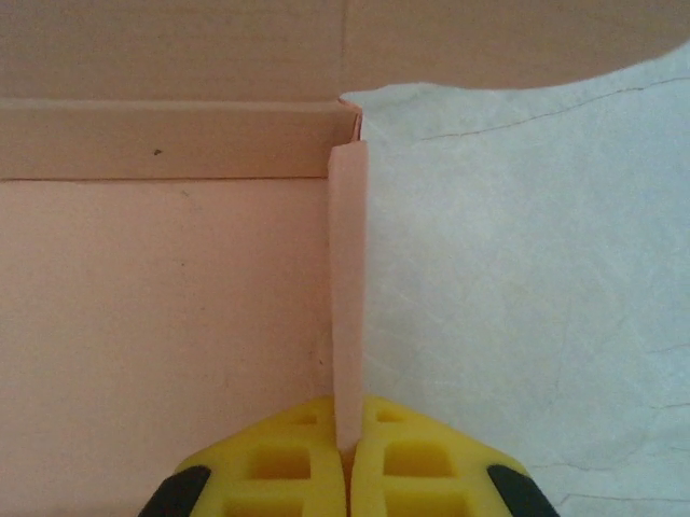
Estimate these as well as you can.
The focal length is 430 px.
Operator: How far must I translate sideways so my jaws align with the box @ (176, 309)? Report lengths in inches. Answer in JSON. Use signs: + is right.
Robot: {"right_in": -1.7}
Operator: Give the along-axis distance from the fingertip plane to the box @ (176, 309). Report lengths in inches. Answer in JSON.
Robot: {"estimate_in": 0.9}
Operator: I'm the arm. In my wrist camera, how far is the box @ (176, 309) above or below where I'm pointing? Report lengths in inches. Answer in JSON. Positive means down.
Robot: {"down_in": -0.5}
